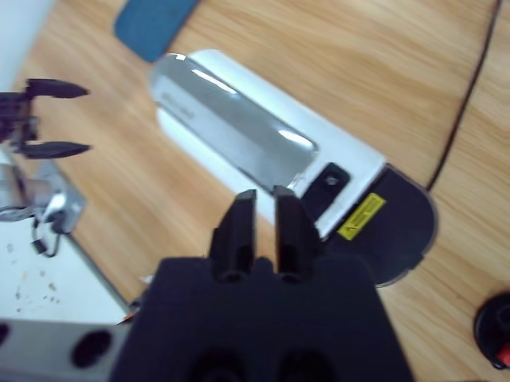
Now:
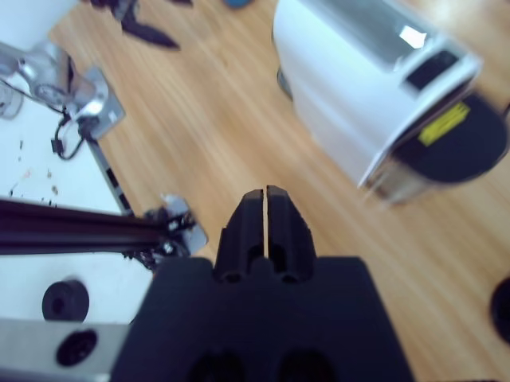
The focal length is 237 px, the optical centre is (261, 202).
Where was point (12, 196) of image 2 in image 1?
[19, 299]
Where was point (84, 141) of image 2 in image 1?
[61, 235]
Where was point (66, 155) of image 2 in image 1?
[50, 252]
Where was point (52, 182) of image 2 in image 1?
[48, 280]
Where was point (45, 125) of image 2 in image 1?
[23, 225]
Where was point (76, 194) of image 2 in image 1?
[71, 287]
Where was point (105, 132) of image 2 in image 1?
[75, 222]
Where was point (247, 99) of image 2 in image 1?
[191, 161]
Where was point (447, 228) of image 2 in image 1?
hidden
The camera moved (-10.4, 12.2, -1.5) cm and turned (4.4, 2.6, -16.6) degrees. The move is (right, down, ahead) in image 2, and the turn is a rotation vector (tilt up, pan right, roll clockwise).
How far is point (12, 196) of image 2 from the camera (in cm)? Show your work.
Match in image 1: (19, 299)
Lens distortion: too large to triangulate
Estimated depth: about 60.8 cm
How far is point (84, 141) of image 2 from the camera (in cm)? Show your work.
Match in image 1: (61, 235)
Lens distortion: small
Without the rotation = (61, 235) rotated by (-4.4, -2.6, 16.6) degrees = (37, 192)
Disparity in y = 192 - 141 = 51 px
Pixels from centre = 192 - 202 = -10 px
Depth = (focal length * move down - pixels from centre * move ahead) / disparity = (237 * 12.2 - (-10) * (-1.5)) / 51 = (2891.4 - 15) / 51 = 2876.4 / 51 = 56.4 cm
